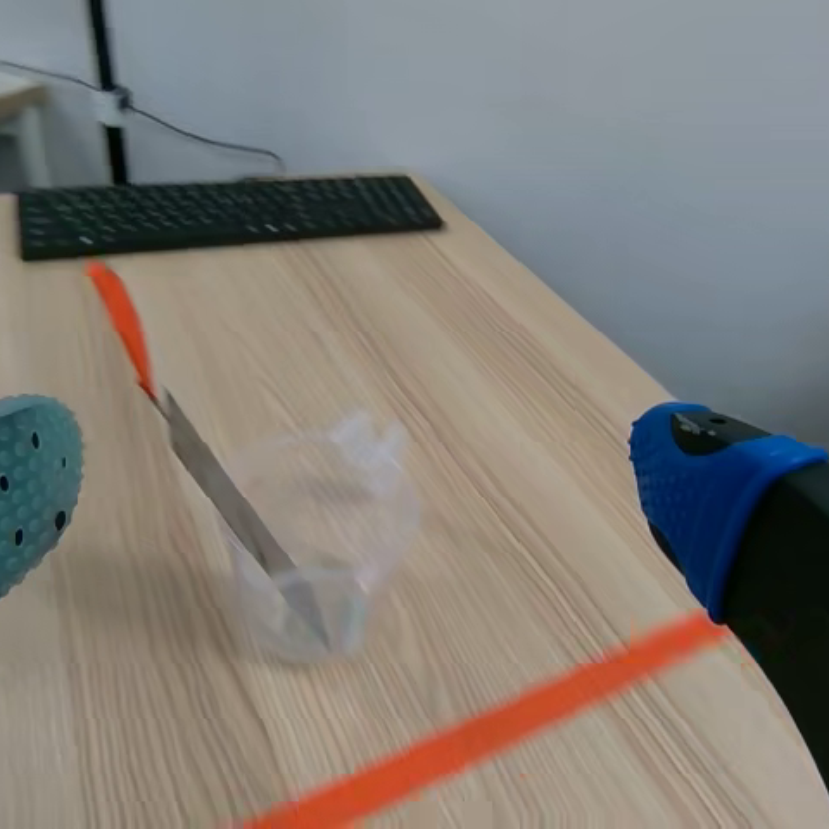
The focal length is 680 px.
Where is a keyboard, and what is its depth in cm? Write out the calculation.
Pixel: (228, 211)
Endpoints: (20, 226), (425, 197)
Apparent size = √((425 - 20)² + (226 - 197)²) = 406 px
Real size ≈ 41.2 cm
Depth = focal length · real size / apparent size = 680 · 41.2 / 406 = 69.0 cm
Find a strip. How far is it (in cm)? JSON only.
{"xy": [496, 733], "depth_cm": 33.1}
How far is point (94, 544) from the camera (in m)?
0.38
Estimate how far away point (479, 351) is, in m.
0.58
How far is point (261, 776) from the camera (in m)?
0.30
